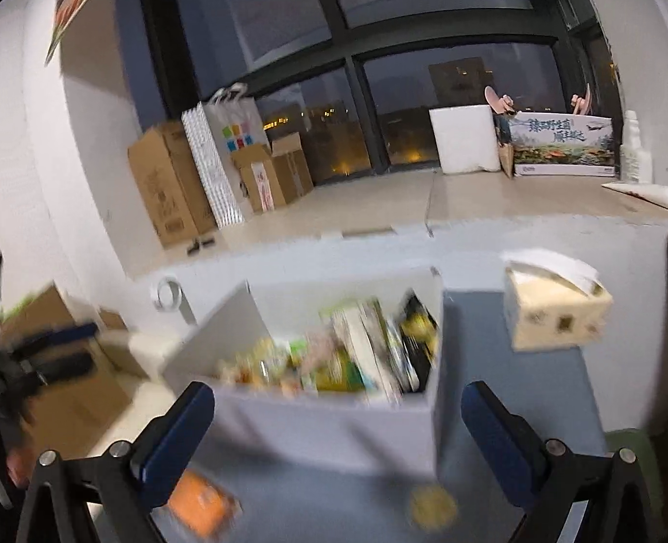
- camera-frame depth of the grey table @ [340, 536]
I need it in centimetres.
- 18.2 centimetres.
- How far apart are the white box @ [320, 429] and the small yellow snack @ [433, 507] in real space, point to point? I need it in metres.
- 0.126 metres.
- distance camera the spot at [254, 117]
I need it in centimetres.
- 95.6 centimetres.
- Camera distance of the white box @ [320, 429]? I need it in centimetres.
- 21.4 centimetres.
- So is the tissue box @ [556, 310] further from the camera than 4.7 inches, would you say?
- Yes.
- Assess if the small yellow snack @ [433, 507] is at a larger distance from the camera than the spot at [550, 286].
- No.
